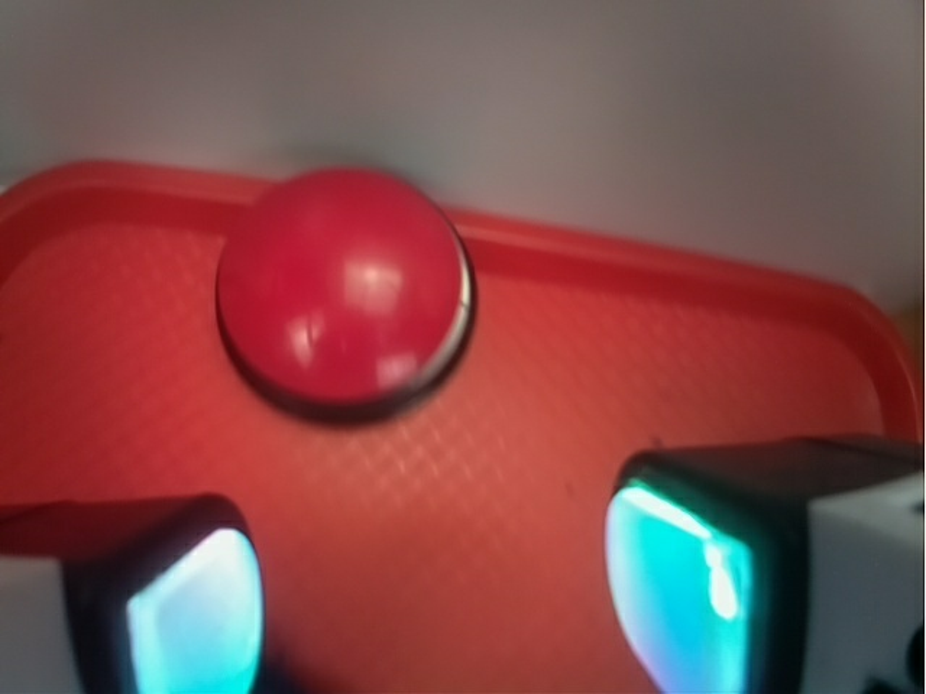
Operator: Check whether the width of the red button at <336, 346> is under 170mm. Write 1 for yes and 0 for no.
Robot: 1
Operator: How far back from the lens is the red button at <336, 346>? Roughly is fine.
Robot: 13cm
